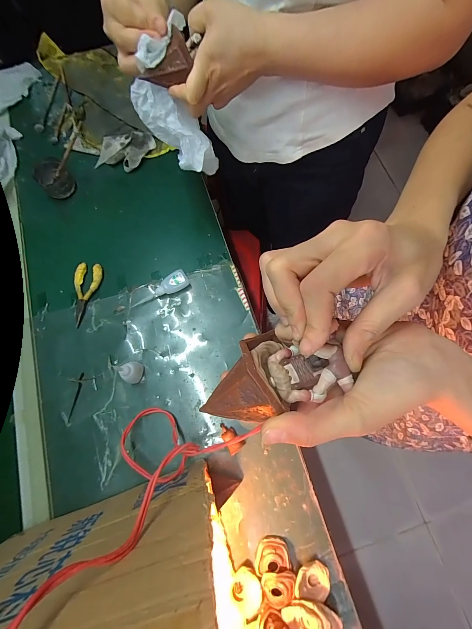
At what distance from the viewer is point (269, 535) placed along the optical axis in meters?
0.415

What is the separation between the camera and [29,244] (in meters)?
0.539

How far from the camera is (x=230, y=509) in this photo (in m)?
0.426

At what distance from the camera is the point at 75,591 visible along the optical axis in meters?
0.215

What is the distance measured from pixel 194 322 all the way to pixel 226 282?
9.9 cm

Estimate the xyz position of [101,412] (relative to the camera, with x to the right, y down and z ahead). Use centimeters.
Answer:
(-22.9, 16.6, 46.2)

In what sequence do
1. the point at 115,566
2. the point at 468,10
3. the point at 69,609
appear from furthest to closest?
1. the point at 468,10
2. the point at 115,566
3. the point at 69,609

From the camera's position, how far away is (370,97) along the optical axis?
0.405 meters

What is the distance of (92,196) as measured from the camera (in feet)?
1.923

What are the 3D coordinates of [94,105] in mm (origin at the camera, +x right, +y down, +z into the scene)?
(-333, -494, 642)

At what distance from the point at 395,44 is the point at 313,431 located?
0.431 meters

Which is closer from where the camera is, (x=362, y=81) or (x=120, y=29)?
(x=120, y=29)

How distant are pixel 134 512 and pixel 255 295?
0.551m

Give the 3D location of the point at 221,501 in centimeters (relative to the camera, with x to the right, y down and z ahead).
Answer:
(-2.2, 27.3, 39.7)

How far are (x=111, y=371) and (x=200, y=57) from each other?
46.8cm

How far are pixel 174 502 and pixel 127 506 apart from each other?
0.248ft

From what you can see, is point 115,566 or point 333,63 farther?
point 333,63

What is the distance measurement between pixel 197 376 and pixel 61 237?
397 millimetres

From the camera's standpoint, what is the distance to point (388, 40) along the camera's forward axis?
0.309m

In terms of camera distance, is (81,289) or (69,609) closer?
(69,609)

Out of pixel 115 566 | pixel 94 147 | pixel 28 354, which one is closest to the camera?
pixel 115 566

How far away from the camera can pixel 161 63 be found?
32.2cm

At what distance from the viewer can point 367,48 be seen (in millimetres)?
317
